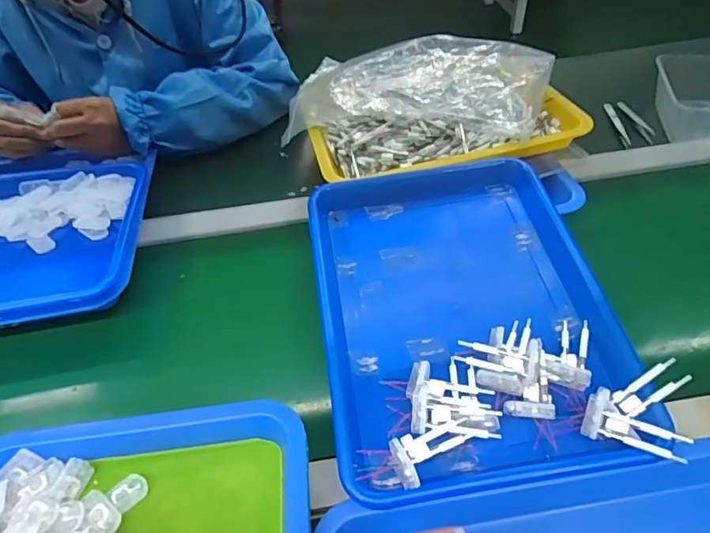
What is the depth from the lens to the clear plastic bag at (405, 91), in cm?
66.6
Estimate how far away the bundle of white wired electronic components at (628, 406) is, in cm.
37.2
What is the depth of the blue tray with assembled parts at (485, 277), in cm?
46.0
